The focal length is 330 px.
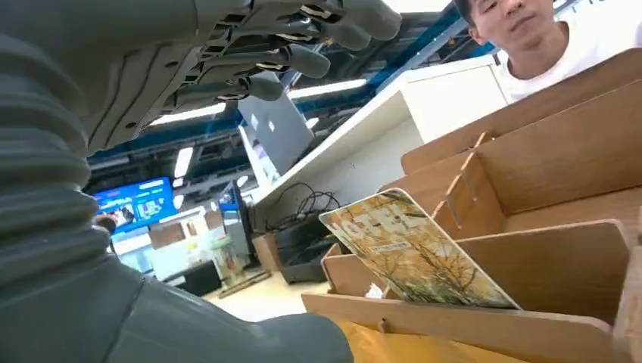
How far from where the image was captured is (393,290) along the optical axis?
0.15 m

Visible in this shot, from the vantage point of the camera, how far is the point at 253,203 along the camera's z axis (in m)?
1.19

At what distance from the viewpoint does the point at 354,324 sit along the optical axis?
185mm
